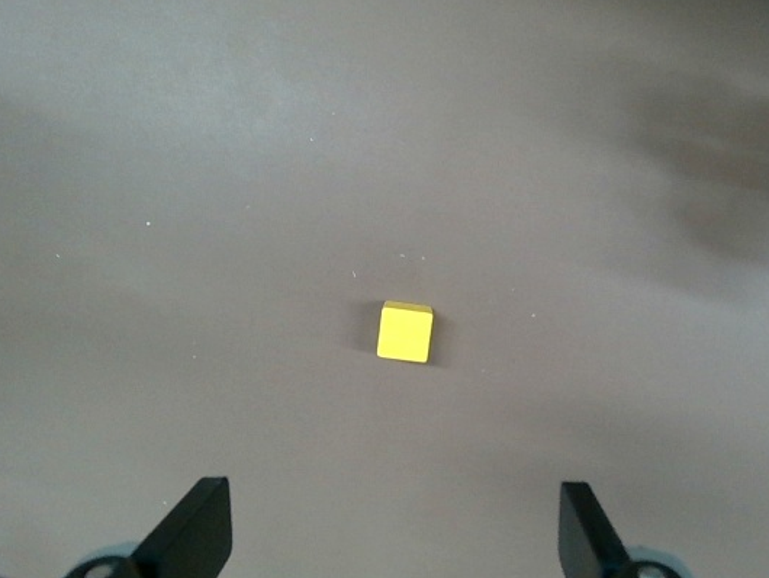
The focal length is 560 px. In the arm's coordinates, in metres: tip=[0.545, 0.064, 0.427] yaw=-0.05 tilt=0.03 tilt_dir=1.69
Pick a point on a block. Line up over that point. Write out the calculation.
Block: pixel (406, 324)
Spot straight below the gripper: (424, 317)
Error right in the image ≈ -0.017 m
Error up in the image ≈ -0.007 m
Image right, in the arm's axes = (cos(yaw), sin(yaw)) = (cos(-0.05), sin(-0.05)) = (0.999, -0.050)
Image up, in the arm's axes = (-sin(yaw), cos(yaw)) = (0.050, 0.999)
Move = error right × image right + error up × image up = -0.017 × (0.999, -0.050) + (-0.007) × (0.050, 0.999) = (-0.017, -0.006) m
Target = tip + move = (0.545, 0.064) + (-0.017, -0.006) = (0.528, 0.058) m
Distance to move = √((-0.017)² + (-0.006)²) = 0.018 m
Lined up to begin with (within 0.02 m)? 0.018 < 0.02, so yes
